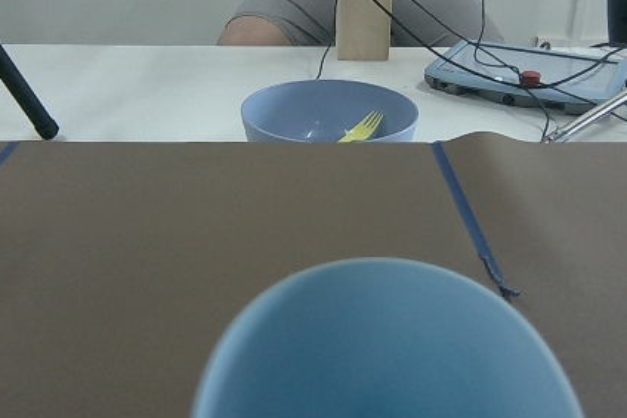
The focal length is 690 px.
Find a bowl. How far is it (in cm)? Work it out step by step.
Position in the image: (305, 110)
Edge pixels: (241, 111), (417, 111)
Size in pixels = 417 - 241 = 176 px
Real size ~ 19.6 cm
Distance from the camera = focal length * real size / size in pixels = 690 * 19.6 / 176 = 76.8 cm
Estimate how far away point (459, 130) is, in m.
0.947
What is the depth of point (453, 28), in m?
1.435
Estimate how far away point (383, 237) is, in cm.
50.8
